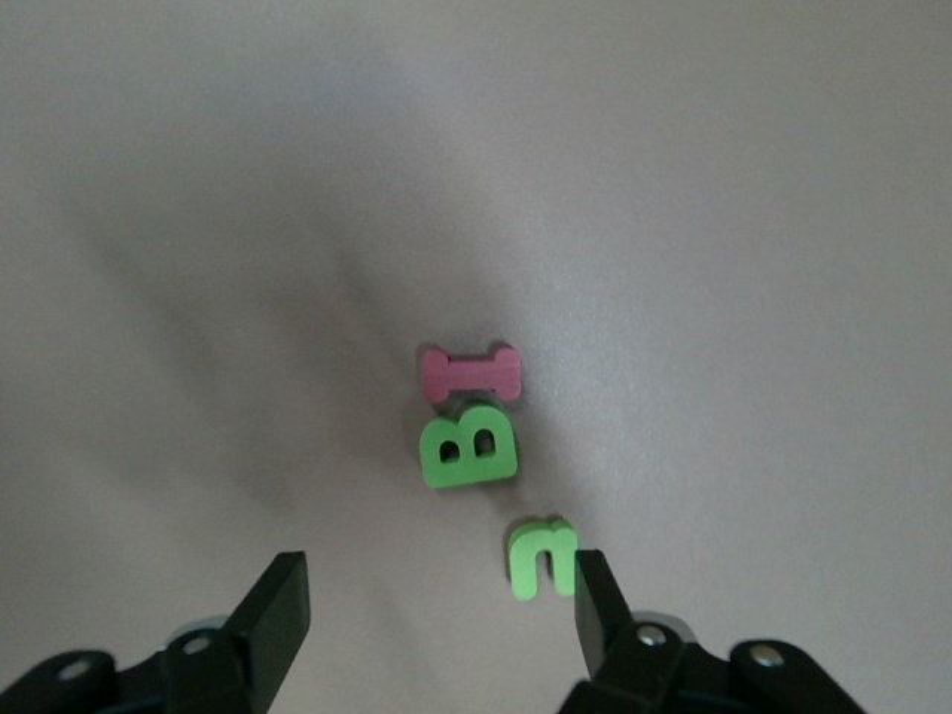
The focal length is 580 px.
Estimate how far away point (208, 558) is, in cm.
19.2
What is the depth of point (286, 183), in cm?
18.1
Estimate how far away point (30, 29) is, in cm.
17.3
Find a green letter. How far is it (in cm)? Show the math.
Location: (470, 449)
Endpoints: (420, 453), (514, 438)
Span in the image = √((514 - 420)² + (453 - 438)²) = 95 px
Physical span ≈ 3.1 cm
Distance from the camera = focal length · physical span / span in the image = 580 · 3.1 / 95 = 18.9 cm
